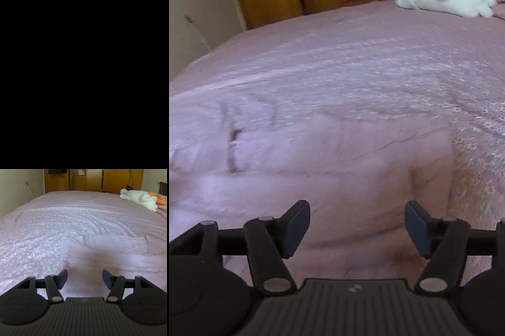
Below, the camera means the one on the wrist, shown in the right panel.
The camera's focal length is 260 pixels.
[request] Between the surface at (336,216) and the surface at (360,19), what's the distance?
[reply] About 0.916 m, straight-line.
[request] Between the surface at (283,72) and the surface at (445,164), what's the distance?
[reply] About 0.473 m, straight-line.
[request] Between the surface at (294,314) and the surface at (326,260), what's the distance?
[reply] About 0.173 m, straight-line.
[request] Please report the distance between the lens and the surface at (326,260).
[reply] That's 0.216 m.
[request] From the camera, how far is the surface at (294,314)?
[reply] 0.050 m or so.
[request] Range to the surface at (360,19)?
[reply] It's roughly 0.915 m from the lens.
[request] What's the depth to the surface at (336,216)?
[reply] The camera is 0.249 m from the surface at (336,216).
